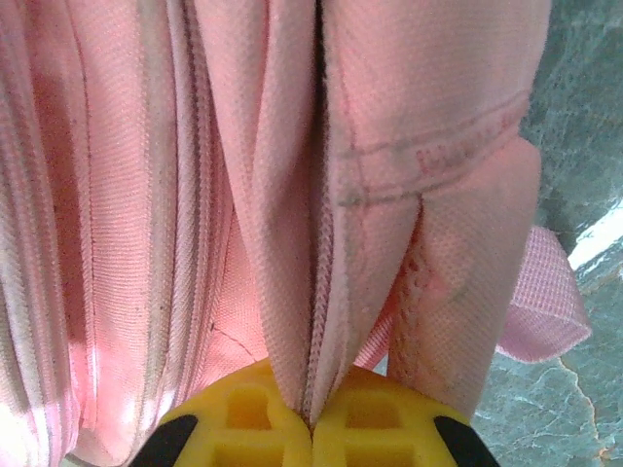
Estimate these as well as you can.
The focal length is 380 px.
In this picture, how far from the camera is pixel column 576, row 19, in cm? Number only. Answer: 10.5
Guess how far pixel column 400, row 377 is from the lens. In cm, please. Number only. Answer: 7.4
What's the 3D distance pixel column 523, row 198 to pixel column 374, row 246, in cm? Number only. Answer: 2.6
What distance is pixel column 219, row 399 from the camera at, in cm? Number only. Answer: 6.9
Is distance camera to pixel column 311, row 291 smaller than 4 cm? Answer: no
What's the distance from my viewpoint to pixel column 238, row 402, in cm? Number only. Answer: 7.0
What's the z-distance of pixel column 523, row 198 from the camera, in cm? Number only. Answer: 6.2
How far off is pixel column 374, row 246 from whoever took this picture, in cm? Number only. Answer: 5.7
